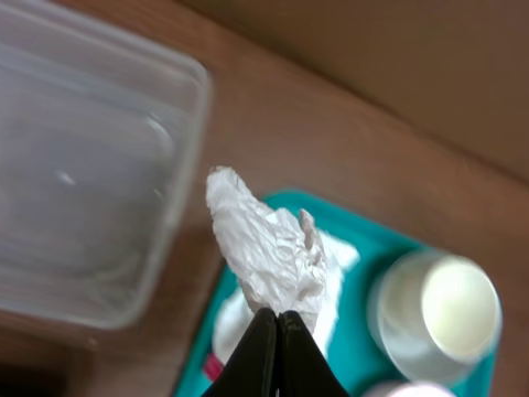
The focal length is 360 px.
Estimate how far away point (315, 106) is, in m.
0.39
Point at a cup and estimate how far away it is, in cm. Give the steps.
Pixel: (435, 315)
Opposite edges: (390, 359), (480, 269)
Size in the image = √((480 − 390)² + (359 − 269)²) = 127 px
True size ≈ 11.0 cm
Depth = focal length × true size / size in the image = 360 × 11.0 / 127 = 31.2 cm
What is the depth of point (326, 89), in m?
0.39
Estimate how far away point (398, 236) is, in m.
0.37
